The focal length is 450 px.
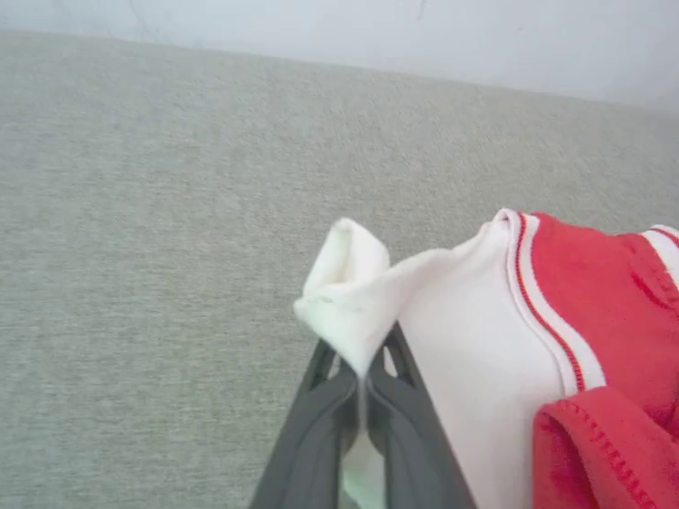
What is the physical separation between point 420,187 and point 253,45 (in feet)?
0.99

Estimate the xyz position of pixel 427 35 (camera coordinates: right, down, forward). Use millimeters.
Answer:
(89, -224, 451)

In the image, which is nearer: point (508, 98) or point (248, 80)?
point (248, 80)

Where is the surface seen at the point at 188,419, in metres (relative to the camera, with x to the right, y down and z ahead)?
(-0.050, 0.055, 0.152)

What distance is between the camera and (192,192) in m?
0.21

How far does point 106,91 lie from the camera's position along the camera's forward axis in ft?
0.84

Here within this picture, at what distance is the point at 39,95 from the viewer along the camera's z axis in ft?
0.81

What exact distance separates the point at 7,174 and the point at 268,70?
15.8 cm

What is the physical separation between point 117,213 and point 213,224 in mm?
40

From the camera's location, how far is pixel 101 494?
5.39 inches

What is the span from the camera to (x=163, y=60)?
0.936 ft

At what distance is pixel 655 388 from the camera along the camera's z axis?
0.16m

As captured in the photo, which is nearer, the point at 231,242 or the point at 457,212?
the point at 231,242

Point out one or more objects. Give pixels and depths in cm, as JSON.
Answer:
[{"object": "worktop", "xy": [28, 259], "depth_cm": 18.1}]

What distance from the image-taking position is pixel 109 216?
0.20 metres

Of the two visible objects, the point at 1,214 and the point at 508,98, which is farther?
the point at 508,98

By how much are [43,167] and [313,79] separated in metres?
0.16

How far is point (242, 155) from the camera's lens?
0.767 ft
